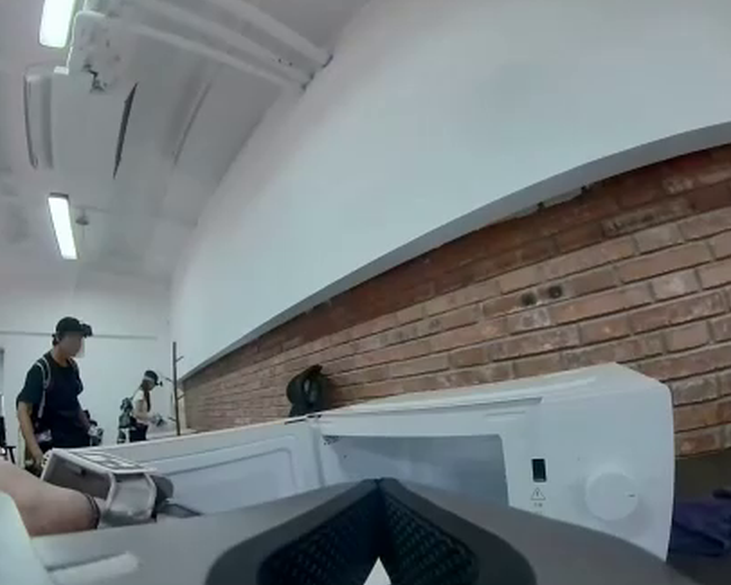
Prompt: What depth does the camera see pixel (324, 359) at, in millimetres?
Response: about 1195 mm

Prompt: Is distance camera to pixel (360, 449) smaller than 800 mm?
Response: yes

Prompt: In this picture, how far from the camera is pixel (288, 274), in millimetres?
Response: about 1263 mm

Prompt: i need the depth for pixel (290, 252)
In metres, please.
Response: about 1.277 m

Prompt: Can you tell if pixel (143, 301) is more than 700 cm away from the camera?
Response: no

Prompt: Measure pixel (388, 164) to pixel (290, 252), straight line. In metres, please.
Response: about 0.607 m

